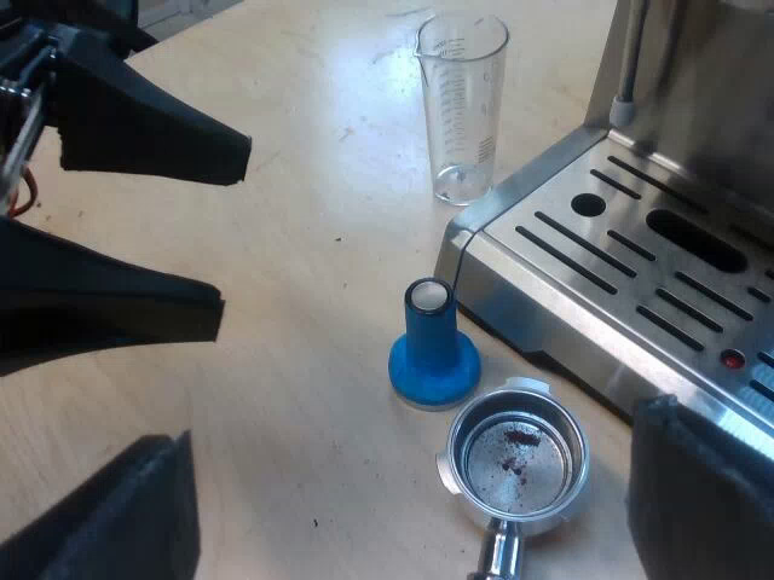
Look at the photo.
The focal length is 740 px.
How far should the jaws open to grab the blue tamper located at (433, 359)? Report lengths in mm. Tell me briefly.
The blue tamper located at (433, 359) measures 44 mm across.
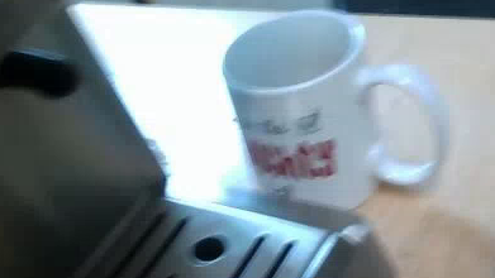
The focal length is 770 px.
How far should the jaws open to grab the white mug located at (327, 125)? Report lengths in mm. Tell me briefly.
The white mug located at (327, 125) measures 101 mm across.
